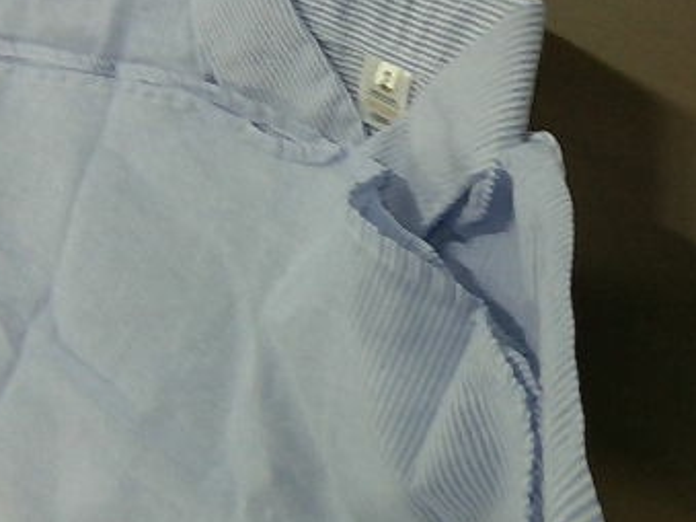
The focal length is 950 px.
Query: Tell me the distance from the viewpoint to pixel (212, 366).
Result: 38.7 cm.
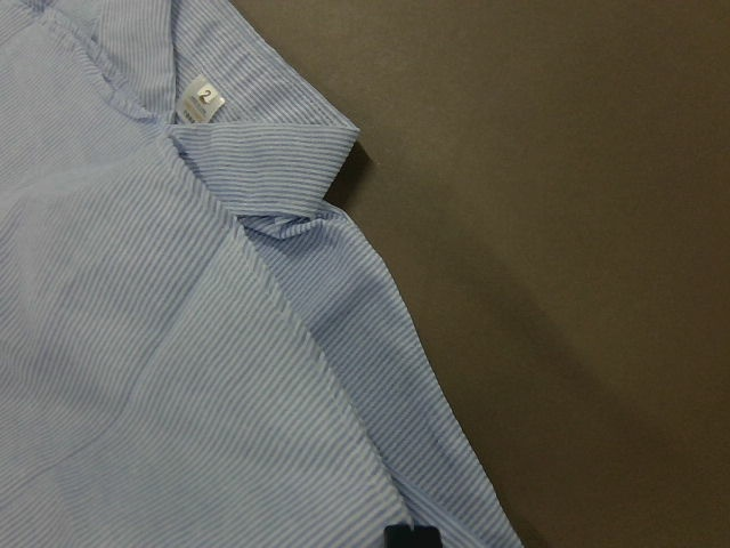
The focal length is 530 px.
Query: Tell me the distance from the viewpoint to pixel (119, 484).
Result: 22.8 cm.
